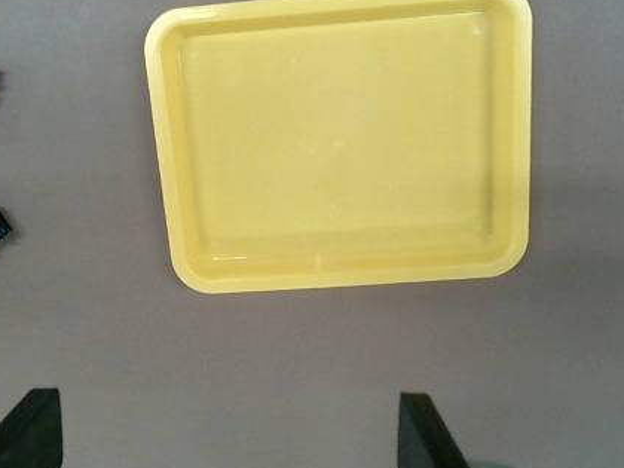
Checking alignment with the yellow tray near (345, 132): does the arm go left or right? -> right
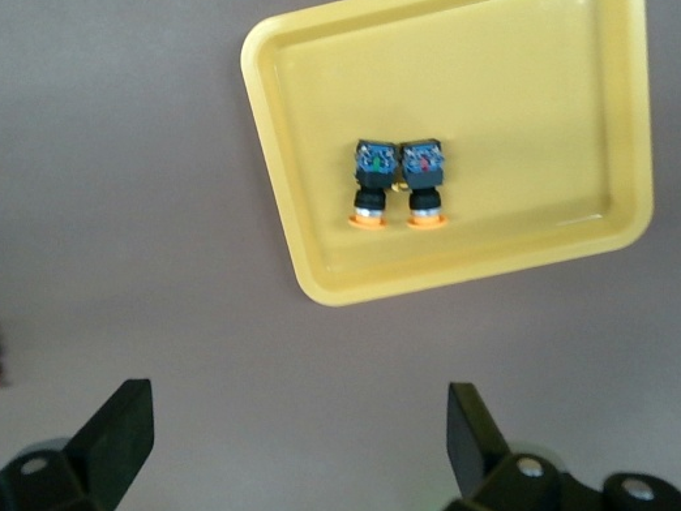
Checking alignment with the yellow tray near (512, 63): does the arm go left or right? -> right
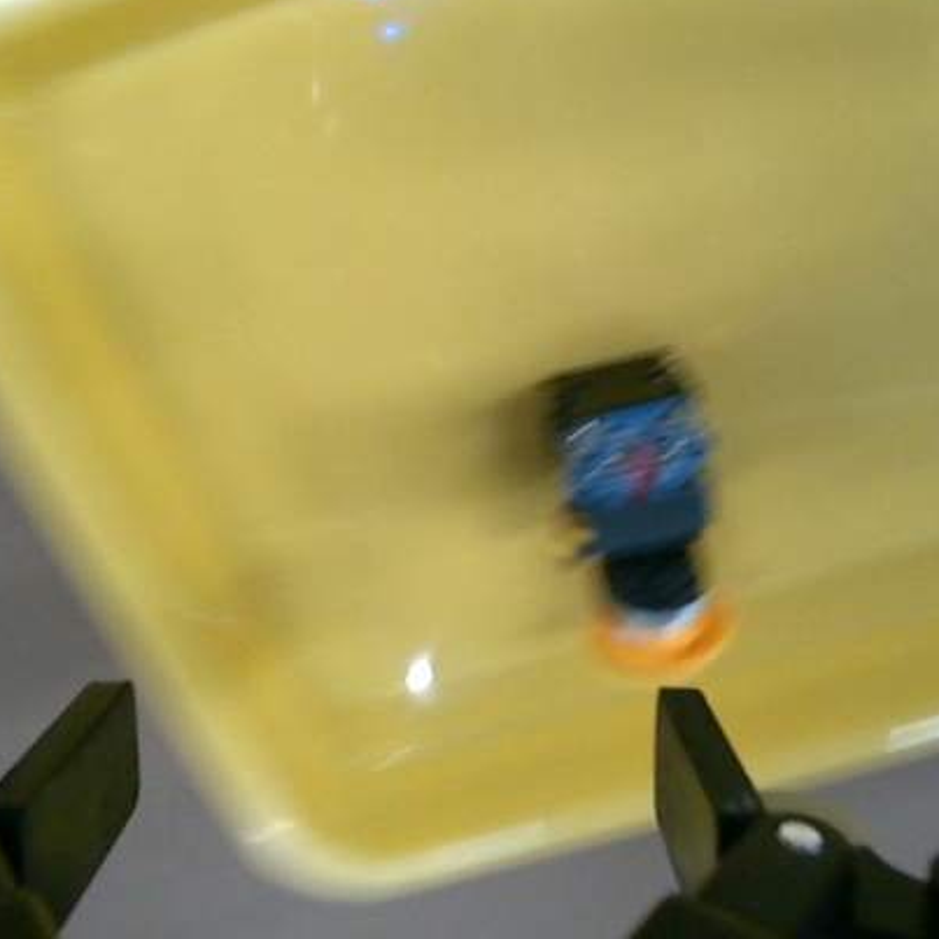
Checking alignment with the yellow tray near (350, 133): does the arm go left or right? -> left
